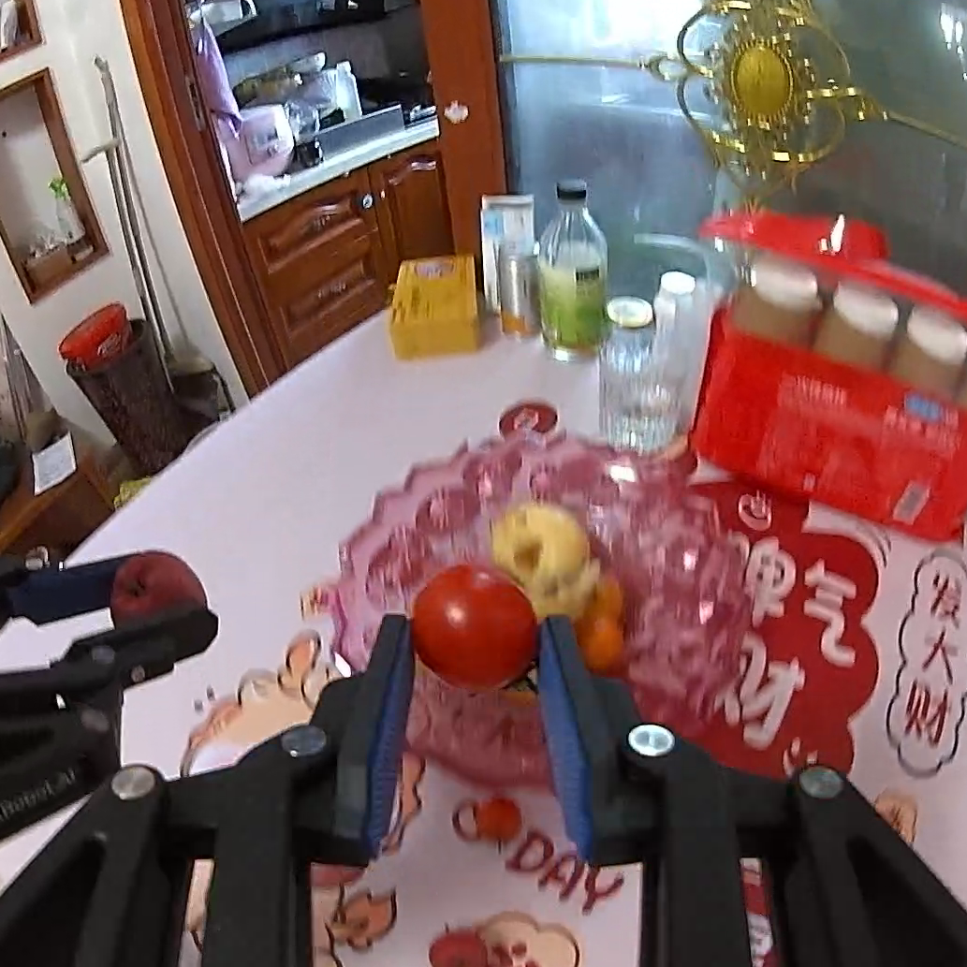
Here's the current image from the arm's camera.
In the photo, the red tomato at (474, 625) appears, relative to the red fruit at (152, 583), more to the right.
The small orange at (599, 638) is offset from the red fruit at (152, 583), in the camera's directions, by 0.188 metres to the right, 0.069 metres down and 0.193 metres forward.
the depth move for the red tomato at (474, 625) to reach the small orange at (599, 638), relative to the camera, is farther
